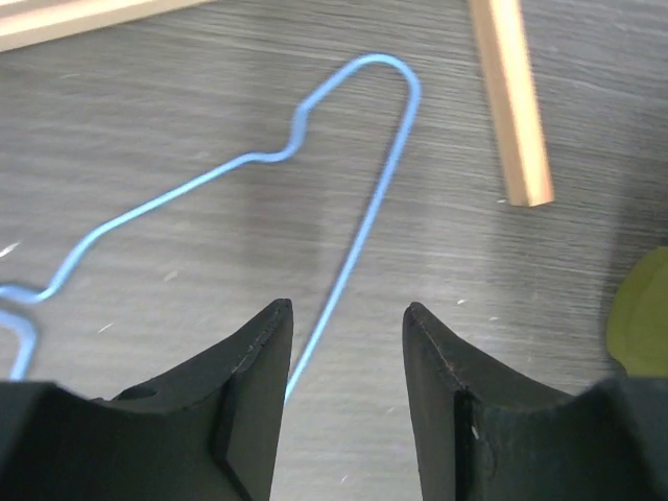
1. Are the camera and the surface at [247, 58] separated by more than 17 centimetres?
Yes.
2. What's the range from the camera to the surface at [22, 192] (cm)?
22.1 centimetres.
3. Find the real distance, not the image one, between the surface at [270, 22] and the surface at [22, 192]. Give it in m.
0.144 metres.
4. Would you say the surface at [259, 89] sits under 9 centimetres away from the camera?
No.
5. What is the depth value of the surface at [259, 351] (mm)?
99 millimetres.
